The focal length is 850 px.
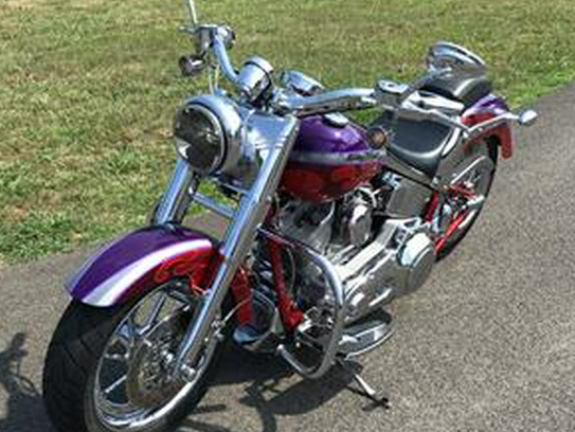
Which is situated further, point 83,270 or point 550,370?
point 550,370

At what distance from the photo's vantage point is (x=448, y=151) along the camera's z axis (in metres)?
4.35

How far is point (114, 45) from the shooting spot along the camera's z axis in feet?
36.7

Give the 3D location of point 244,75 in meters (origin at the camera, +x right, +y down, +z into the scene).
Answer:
(-0.16, -0.52, 3.21)

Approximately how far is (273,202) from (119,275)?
766mm

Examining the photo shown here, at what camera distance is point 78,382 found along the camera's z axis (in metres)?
2.87

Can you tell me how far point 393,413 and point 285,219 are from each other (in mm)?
917

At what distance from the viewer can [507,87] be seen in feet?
29.6

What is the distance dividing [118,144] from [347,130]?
13.0 feet

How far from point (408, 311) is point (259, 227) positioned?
4.35 feet

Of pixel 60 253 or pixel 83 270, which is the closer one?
pixel 83 270

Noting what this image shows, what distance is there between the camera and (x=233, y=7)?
14752mm

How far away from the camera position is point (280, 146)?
3.12m

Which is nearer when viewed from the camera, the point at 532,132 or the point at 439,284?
the point at 439,284

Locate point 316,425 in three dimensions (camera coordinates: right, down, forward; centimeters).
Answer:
(12, 85, 340)

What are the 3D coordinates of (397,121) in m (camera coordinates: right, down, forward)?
(0.56, -0.48, 4.40)

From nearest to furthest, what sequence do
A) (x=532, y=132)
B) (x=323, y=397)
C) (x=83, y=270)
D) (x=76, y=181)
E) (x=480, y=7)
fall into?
(x=83, y=270)
(x=323, y=397)
(x=76, y=181)
(x=532, y=132)
(x=480, y=7)

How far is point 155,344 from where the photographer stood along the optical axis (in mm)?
3126

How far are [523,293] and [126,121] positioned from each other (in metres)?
4.36

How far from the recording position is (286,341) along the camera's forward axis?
3.56 m

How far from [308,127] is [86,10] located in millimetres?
11821

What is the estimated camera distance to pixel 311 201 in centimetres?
344

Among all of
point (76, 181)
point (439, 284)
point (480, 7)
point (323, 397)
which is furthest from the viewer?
point (480, 7)
